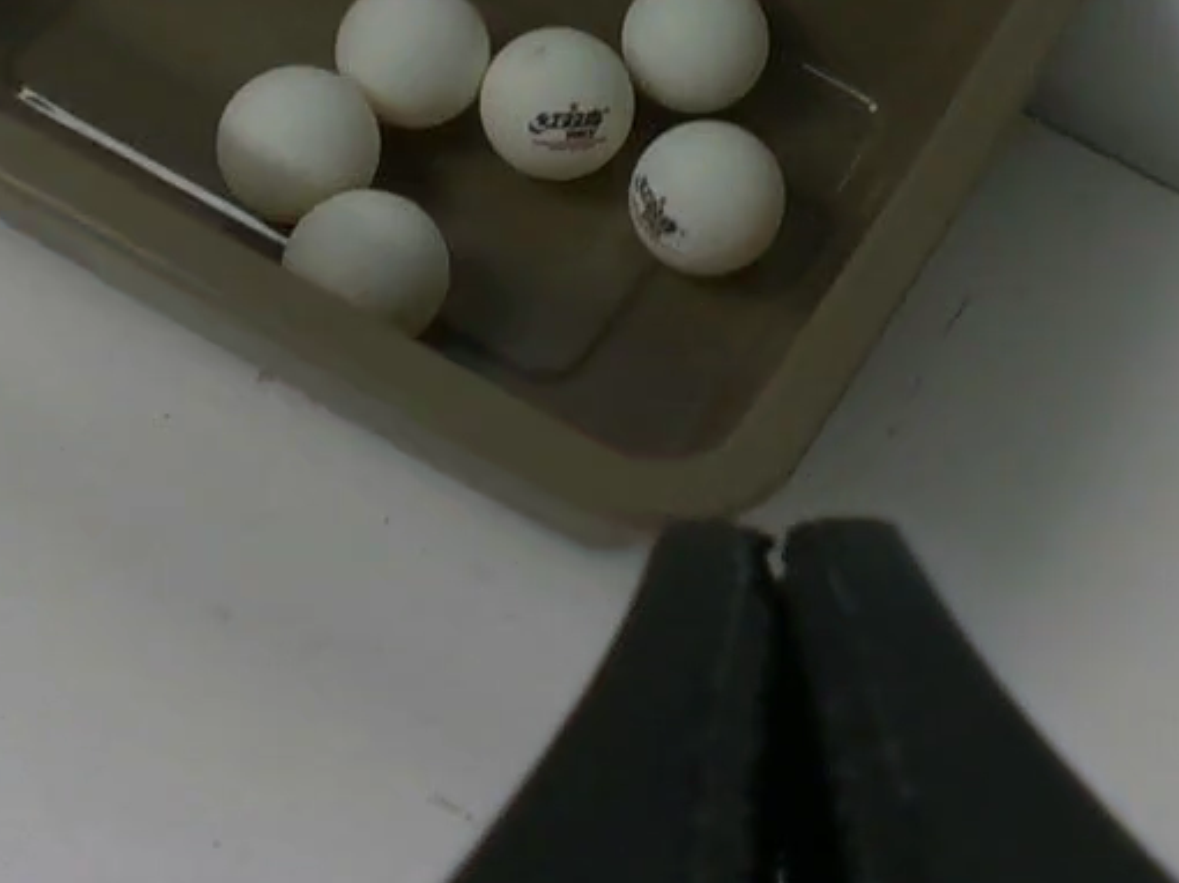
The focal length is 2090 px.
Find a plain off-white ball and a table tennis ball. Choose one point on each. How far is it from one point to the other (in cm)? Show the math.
Plain off-white ball: at (301, 125), depth ≈ 50.5 cm
Table tennis ball: at (701, 195), depth ≈ 51.7 cm
Difference across the image ≈ 9.8 cm
Depth difference = 51.7 - 50.5 = 1.2 cm
Straight-line distance = √(difference across the image² + depth difference²) = √(9.8² + 1.2²) = 9.9 cm
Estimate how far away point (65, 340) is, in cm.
50.6
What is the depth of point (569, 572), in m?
0.49
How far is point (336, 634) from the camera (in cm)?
47.2
